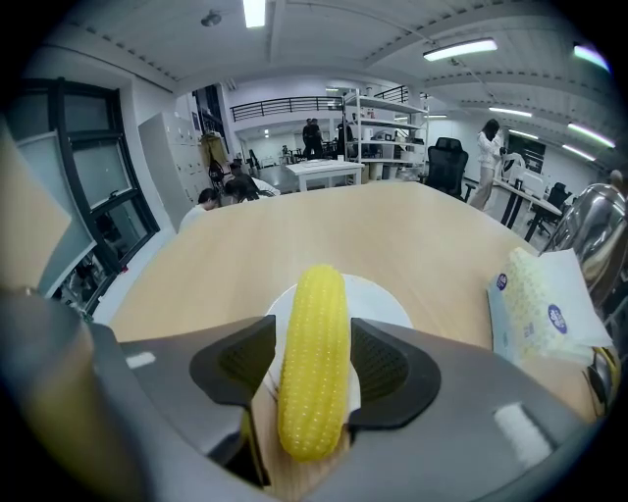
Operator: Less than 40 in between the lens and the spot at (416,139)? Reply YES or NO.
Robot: NO
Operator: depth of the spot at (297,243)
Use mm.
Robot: 279 mm
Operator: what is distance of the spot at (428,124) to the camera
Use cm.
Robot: 218.1 cm
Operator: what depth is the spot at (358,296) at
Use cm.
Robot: 16.4 cm
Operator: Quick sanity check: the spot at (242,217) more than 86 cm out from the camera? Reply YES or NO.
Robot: NO
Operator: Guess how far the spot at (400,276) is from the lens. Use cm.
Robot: 18.7 cm
